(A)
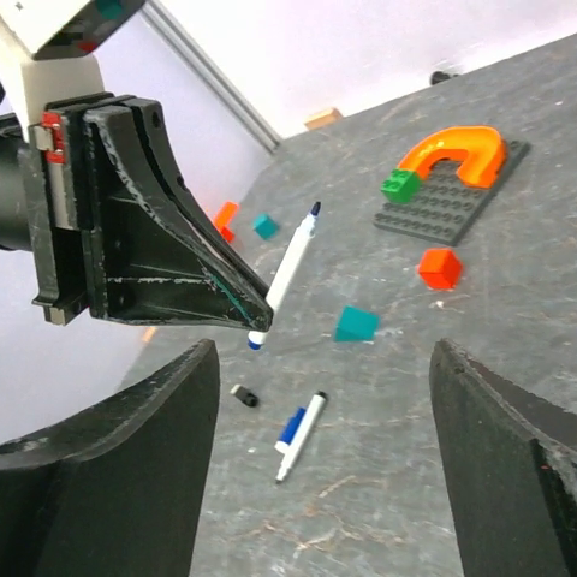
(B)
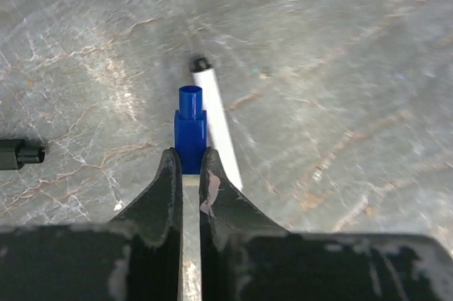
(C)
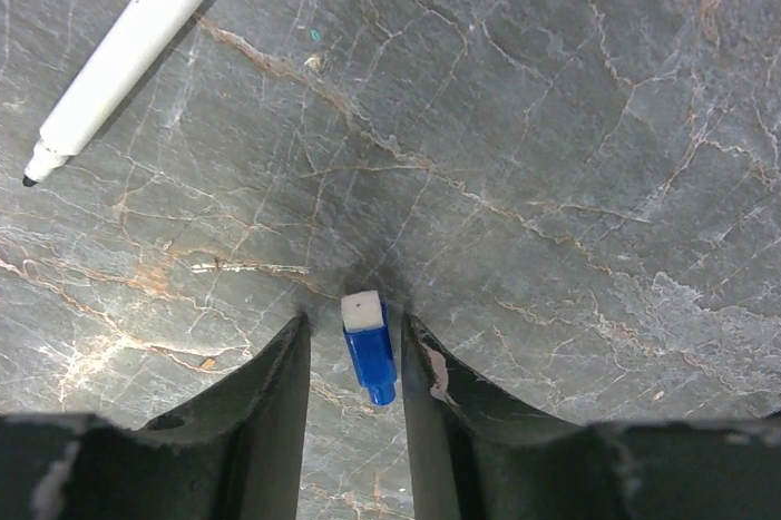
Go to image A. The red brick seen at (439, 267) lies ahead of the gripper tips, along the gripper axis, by 21.0 cm.
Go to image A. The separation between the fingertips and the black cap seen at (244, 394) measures 40.2 cm.
